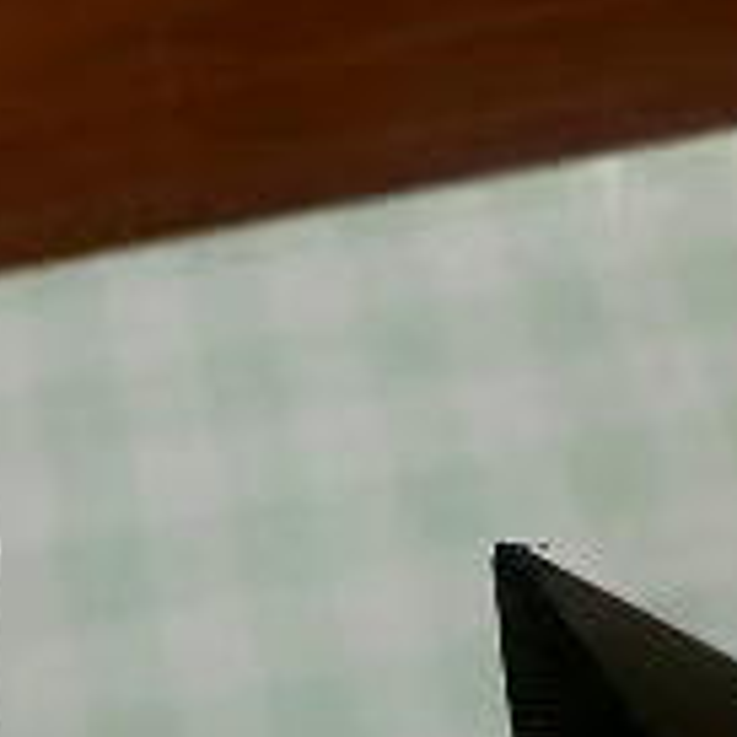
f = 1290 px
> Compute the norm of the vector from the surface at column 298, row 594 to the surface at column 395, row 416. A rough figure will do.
9 cm
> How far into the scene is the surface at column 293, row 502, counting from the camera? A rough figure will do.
58 cm
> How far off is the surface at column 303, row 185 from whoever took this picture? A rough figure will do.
65 cm
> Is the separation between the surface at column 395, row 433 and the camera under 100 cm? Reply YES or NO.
YES
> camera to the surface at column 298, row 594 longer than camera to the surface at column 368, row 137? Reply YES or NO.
NO
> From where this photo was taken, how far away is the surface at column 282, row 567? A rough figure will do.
57 cm
